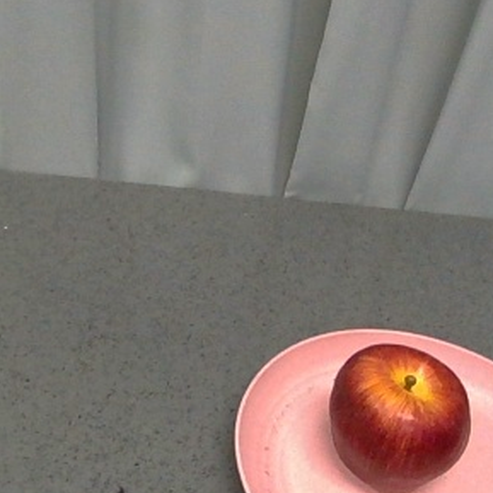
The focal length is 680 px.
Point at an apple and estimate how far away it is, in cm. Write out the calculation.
Location: (401, 410)
Opposite edges: (364, 348), (430, 479)
Apparent size = sqrt((430 - 364)^2 + (479 - 348)^2) = 147 px
Real size ≈ 8.0 cm
Depth = focal length * real size / apparent size = 680 * 8.0 / 147 = 37.0 cm
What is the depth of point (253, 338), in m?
0.53
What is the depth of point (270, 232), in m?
0.66
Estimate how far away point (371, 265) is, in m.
0.63
